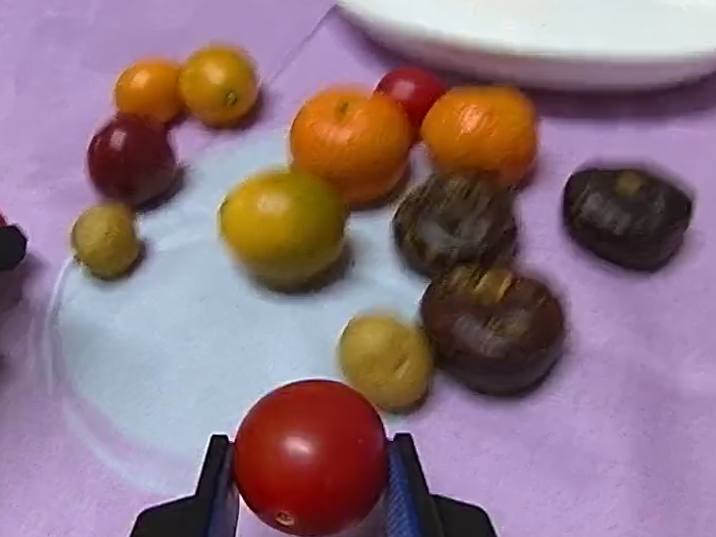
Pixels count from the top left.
the red cherry tomato at 309,450_width = 2.7 cm.
farther from camera (the rounder orange at 219,82 vs the red cherry tomato at 309,450) = The rounder orange.
